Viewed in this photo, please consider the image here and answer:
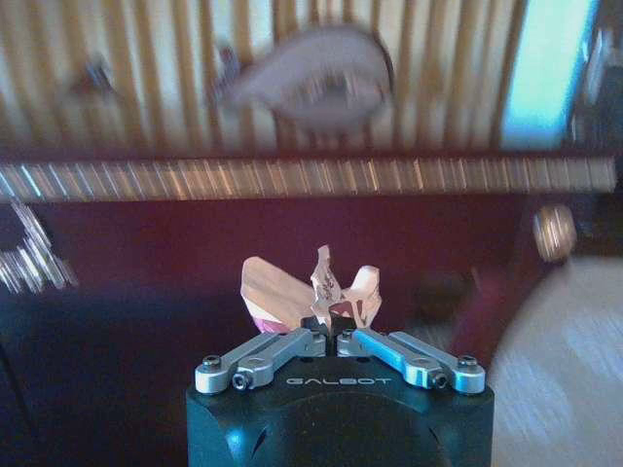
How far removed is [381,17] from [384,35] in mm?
98

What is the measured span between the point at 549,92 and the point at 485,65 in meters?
0.766

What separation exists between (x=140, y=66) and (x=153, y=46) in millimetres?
137

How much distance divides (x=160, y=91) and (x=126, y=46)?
286 mm

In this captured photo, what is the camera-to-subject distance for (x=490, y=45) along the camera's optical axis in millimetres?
2370

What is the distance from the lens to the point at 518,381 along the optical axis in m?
1.162

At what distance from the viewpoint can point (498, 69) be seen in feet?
7.944

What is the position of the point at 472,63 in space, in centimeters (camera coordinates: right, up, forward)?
(105.6, 109.7, 240.8)

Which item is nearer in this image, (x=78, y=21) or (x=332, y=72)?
(x=332, y=72)

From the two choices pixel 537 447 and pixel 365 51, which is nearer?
pixel 537 447

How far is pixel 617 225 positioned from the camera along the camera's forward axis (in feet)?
5.880

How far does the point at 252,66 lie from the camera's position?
1.774 m

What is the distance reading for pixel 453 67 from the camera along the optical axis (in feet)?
7.850

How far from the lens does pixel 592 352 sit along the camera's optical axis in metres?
1.283

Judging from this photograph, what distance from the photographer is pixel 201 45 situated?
2166mm

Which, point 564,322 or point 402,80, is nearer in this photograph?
point 564,322

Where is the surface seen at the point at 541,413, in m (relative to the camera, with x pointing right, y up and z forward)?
(0.660, -0.503, 1.058)
